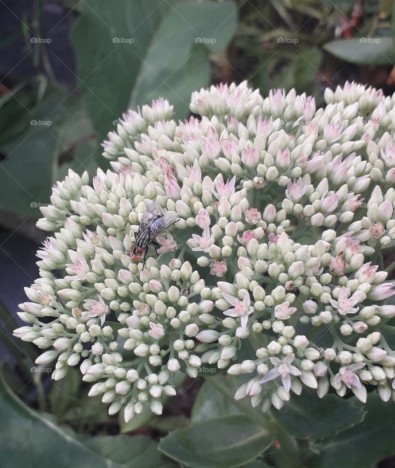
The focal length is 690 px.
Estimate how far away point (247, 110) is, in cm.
18.2
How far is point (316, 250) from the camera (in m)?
0.15
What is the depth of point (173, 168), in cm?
17.0
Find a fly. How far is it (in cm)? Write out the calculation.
Location: (150, 229)
Edge pixels: (133, 259), (163, 208)
Size in pixels = √((163 − 133)² + (259 − 208)²) = 59 px
Real size ≈ 1.3 cm
Depth = focal length × real size ÷ size in pixels = 690 × 1.3 ÷ 59 = 15.2 cm
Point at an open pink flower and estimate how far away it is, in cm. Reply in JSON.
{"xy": [282, 371], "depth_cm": 14.3}
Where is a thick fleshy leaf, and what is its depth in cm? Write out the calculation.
Location: (318, 415)
Edge pixels: (274, 416), (364, 413)
Size in pixels = √((364 − 274)² + (416 − 413)²) = 90 px
Real size ≈ 2.2 cm
Depth = focal length × real size ÷ size in pixels = 690 × 2.2 ÷ 90 = 16.9 cm
